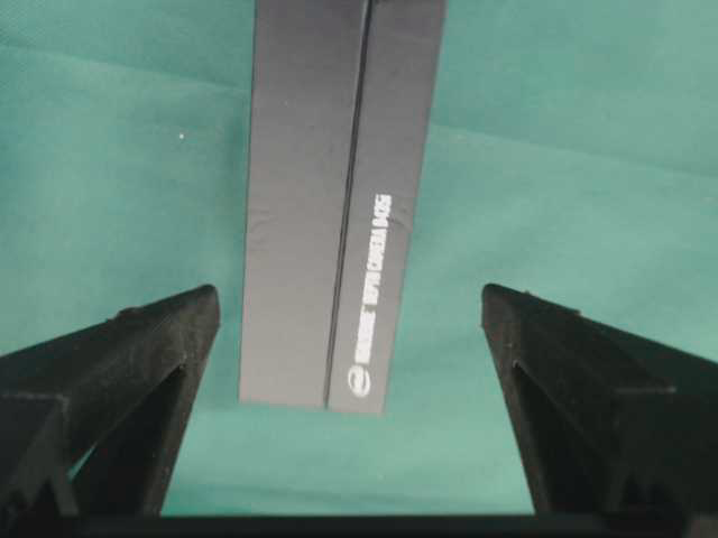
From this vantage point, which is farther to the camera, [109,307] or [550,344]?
[109,307]

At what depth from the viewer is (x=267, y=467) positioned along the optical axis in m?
0.380

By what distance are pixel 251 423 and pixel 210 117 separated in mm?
155

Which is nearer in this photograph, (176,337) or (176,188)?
(176,337)

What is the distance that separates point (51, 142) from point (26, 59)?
3.4 centimetres

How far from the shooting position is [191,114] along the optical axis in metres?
0.301

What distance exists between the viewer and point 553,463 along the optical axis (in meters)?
0.122

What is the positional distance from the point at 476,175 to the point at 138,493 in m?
0.225

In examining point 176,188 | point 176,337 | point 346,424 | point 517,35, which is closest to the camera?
point 176,337

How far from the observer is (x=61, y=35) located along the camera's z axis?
0.944ft

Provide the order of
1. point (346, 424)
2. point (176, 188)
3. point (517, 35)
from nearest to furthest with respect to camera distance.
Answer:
point (517, 35), point (176, 188), point (346, 424)

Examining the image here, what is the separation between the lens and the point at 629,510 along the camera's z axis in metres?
0.093

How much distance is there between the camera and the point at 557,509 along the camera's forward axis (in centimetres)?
12.0

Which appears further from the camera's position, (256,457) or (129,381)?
(256,457)

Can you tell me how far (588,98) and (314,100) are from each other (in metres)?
0.139

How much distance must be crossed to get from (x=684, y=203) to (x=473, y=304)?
3.96 inches

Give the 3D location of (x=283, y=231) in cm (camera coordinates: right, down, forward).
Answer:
(-2.2, -1.4, 22.6)

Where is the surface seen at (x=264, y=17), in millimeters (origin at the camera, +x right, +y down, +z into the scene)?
(-25, -71, 198)

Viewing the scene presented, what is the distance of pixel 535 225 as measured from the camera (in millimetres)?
320

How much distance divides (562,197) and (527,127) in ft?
0.117

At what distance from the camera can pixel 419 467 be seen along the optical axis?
0.378 m

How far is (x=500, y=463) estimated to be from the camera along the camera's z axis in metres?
0.377

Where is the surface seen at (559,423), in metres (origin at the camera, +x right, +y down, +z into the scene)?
(0.035, 0.025, 0.126)
